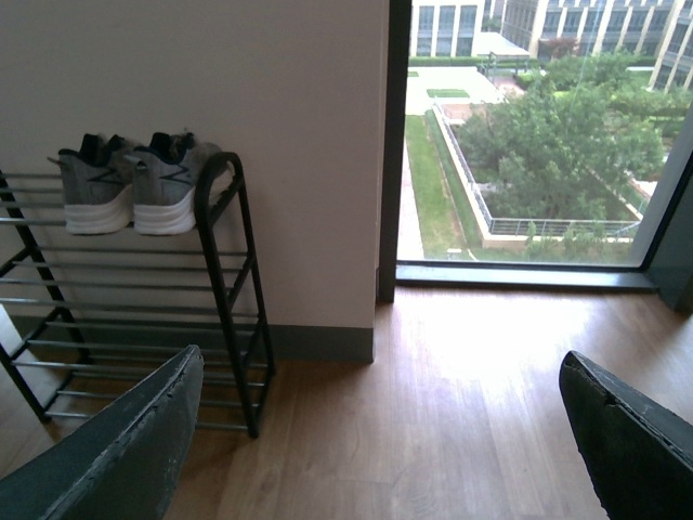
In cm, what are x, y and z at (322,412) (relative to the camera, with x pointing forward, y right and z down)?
(95.2, -5.5, 32.5)

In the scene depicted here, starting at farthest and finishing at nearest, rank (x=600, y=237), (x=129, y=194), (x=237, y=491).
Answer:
(x=600, y=237) > (x=237, y=491) > (x=129, y=194)

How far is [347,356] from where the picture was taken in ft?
3.458

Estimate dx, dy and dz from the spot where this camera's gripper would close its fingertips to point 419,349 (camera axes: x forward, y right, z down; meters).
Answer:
(1.014, 0.180, 0.195)

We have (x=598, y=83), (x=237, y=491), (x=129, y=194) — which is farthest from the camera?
(x=598, y=83)

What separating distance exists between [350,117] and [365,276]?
32.7cm

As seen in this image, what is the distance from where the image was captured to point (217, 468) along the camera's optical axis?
83.7 centimetres

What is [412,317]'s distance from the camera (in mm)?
1217

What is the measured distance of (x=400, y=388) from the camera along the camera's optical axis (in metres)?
1.009

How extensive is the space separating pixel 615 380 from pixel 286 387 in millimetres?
975

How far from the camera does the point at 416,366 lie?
41.90 inches

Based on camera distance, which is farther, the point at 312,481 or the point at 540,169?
the point at 540,169

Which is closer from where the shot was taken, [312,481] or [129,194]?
[129,194]

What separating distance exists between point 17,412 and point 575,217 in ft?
4.980

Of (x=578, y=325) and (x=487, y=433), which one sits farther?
(x=578, y=325)

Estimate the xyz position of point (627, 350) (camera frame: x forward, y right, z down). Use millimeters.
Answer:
(1107, 727, 221)

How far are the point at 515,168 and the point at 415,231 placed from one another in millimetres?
336

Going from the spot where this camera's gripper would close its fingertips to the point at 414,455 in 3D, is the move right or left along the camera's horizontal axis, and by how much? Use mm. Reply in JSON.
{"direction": "right", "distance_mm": 128}

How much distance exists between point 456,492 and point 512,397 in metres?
0.280

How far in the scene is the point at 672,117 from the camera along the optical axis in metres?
1.095

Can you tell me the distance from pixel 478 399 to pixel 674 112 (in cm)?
88.4

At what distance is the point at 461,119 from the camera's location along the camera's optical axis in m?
1.137

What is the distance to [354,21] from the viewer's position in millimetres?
649

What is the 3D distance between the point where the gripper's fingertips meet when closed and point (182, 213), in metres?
0.572

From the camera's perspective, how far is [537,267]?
1354mm

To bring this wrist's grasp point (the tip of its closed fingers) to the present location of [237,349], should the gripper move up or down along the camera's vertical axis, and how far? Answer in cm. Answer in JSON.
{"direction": "down", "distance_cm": 12.3}

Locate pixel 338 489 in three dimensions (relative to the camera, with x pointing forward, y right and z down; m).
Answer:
(0.811, -0.016, 0.423)
